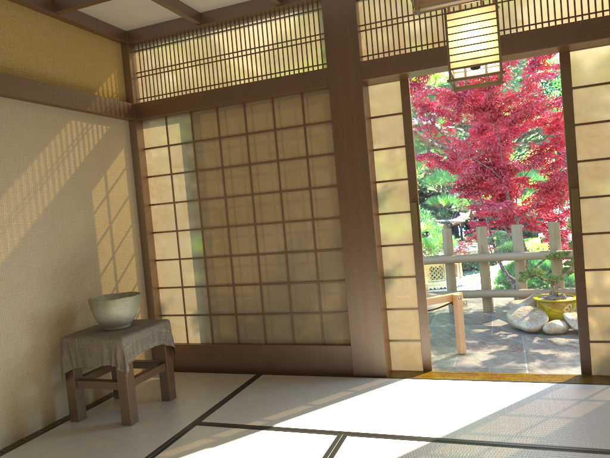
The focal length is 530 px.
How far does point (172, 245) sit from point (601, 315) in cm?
341

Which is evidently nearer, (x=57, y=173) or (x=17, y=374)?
(x=17, y=374)

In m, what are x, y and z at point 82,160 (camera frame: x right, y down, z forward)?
(-1.73, -0.53, 4.10)

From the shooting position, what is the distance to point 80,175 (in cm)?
407

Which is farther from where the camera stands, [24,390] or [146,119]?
[146,119]

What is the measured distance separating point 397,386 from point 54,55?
3.48 metres

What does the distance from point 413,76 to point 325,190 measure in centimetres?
108

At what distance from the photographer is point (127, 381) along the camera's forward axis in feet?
11.3

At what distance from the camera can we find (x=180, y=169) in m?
4.60

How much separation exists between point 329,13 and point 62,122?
2152mm

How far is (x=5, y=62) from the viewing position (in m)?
3.51

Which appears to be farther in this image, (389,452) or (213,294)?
(213,294)

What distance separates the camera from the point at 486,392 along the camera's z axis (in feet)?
11.5

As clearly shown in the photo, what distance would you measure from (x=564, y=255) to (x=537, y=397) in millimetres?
2592

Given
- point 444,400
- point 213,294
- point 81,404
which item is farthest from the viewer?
point 213,294

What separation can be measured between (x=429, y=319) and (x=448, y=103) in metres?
2.61

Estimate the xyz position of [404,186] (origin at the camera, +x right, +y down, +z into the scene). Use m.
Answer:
(0.76, -0.33, 4.05)

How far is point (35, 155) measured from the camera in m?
3.69

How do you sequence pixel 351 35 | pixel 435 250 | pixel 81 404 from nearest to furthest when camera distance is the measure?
pixel 81 404 → pixel 351 35 → pixel 435 250

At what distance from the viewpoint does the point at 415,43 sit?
12.6 ft

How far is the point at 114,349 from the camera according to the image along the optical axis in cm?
344

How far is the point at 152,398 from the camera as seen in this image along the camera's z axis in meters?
3.96

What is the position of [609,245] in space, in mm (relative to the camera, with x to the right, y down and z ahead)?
(2069, 115, 3594)
